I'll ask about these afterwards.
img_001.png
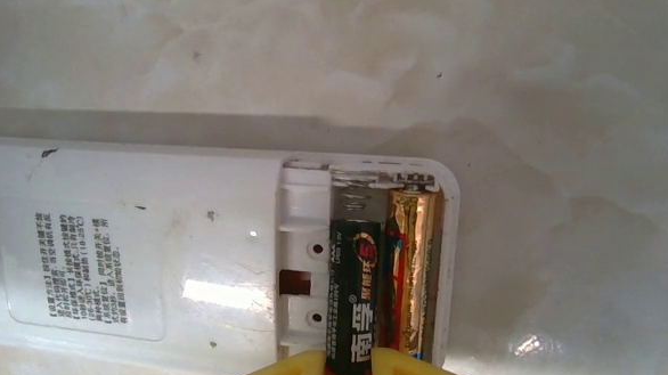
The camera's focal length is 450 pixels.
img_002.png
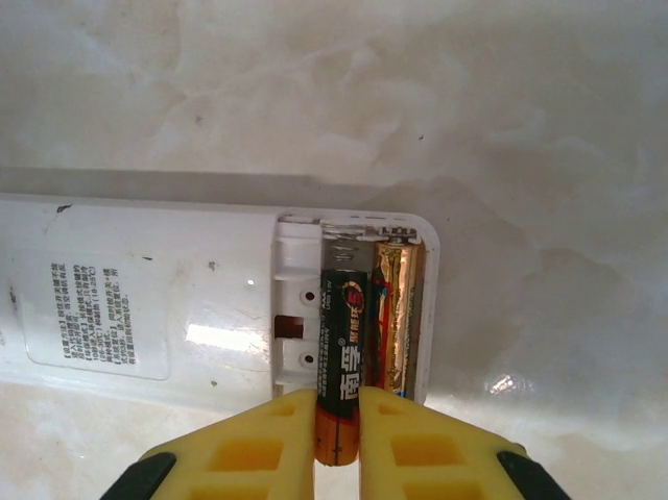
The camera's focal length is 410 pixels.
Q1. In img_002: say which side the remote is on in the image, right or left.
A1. left

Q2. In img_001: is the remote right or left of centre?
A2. left

